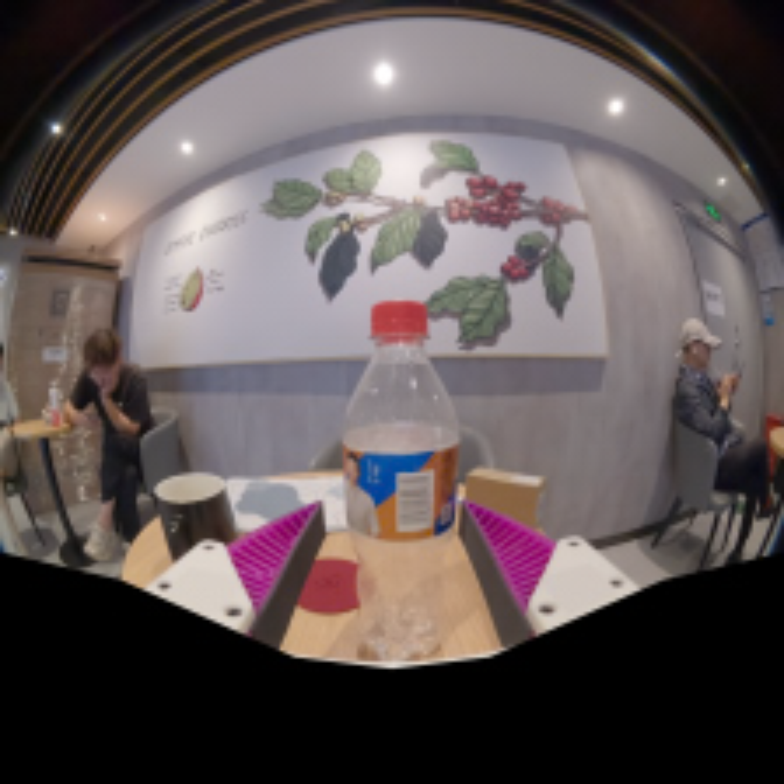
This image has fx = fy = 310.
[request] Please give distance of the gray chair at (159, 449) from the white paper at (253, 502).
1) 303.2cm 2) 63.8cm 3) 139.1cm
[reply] 3
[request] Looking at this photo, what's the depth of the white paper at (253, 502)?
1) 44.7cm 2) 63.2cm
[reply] 1
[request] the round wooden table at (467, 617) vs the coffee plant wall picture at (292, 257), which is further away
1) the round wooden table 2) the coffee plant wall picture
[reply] 2
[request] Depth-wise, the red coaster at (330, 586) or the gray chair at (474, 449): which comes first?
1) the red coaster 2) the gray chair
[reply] 1
